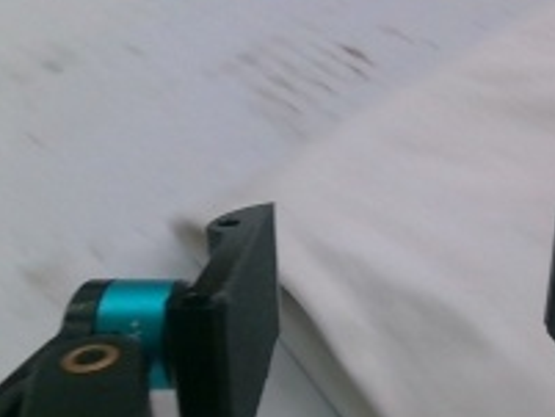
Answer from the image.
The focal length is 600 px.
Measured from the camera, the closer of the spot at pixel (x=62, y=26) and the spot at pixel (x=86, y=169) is the spot at pixel (x=86, y=169).
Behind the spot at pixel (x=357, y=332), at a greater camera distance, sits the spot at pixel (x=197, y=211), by 27 millimeters.
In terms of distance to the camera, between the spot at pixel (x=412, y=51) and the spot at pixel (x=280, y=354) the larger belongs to the spot at pixel (x=412, y=51).
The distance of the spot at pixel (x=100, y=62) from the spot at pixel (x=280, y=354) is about 145 millimeters.
